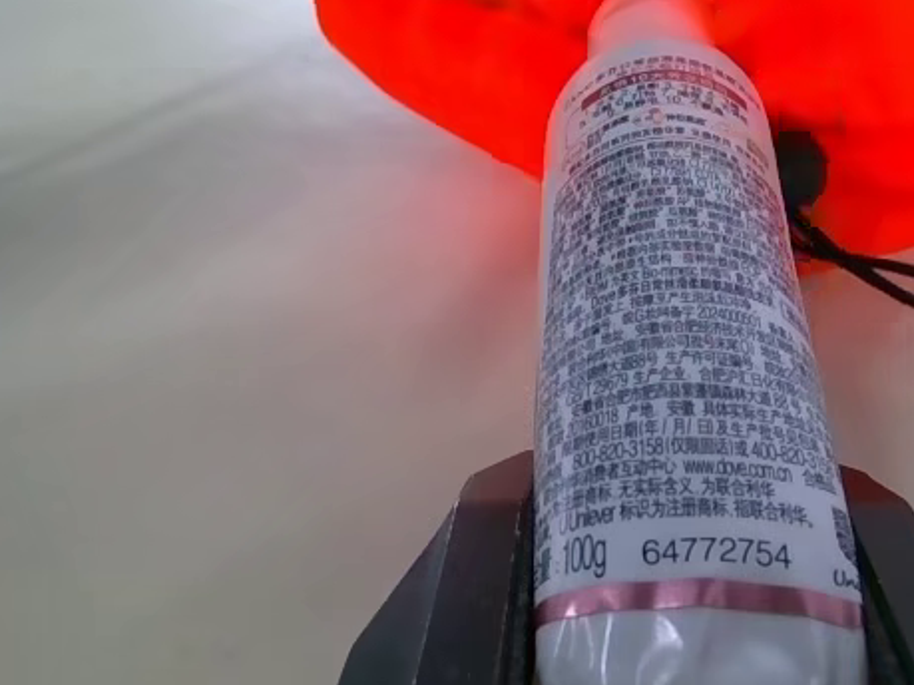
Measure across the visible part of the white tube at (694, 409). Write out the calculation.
Physical size ≈ 2.7 cm
Edges: (538, 408), (821, 410)
Size in pixels = √((821 - 538)² + (410 - 408)²) = 283 px
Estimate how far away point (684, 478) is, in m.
0.063
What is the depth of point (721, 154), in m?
0.091
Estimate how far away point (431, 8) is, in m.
0.163
